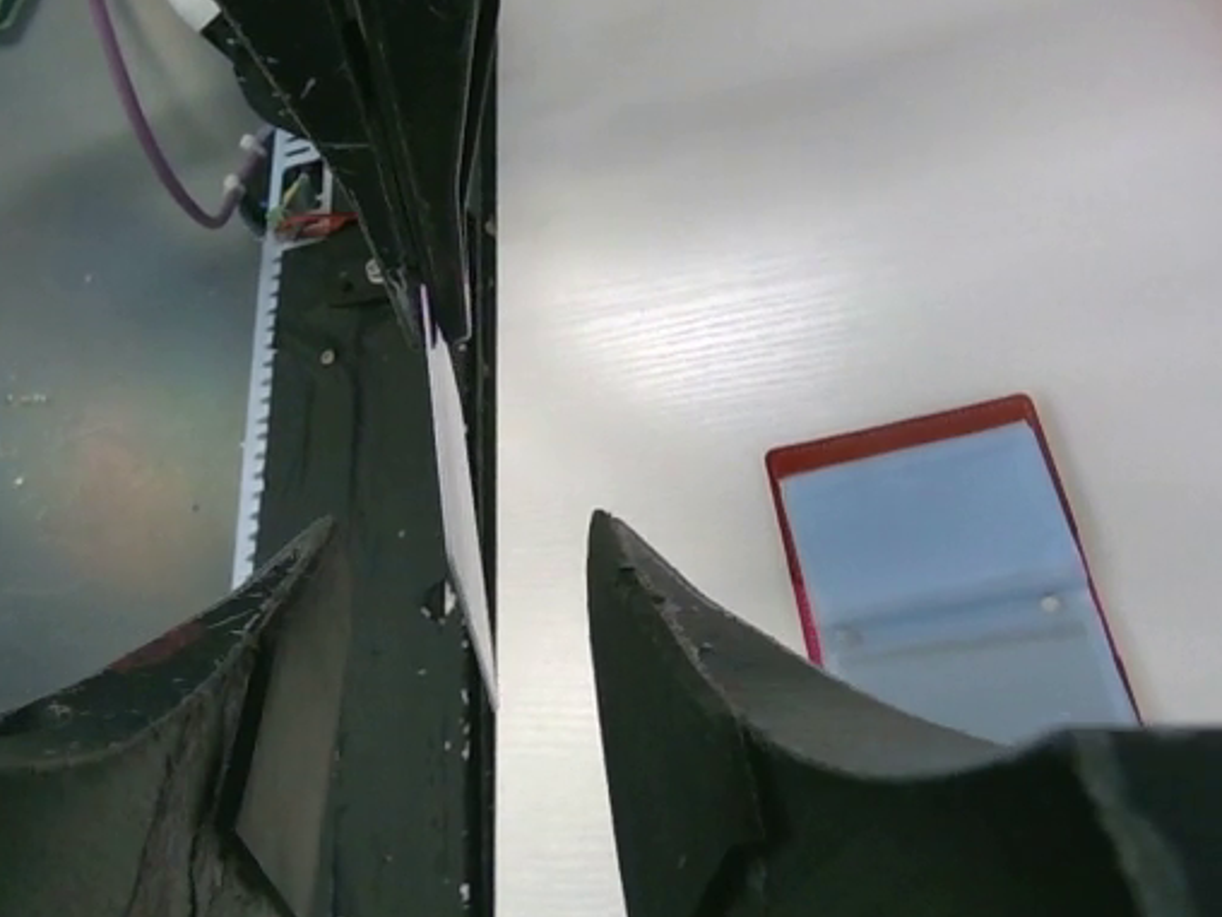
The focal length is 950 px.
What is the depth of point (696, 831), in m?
0.08
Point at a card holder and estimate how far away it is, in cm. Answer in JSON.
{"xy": [944, 590], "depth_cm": 35.3}
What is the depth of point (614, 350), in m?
0.45
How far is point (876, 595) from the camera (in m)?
0.36
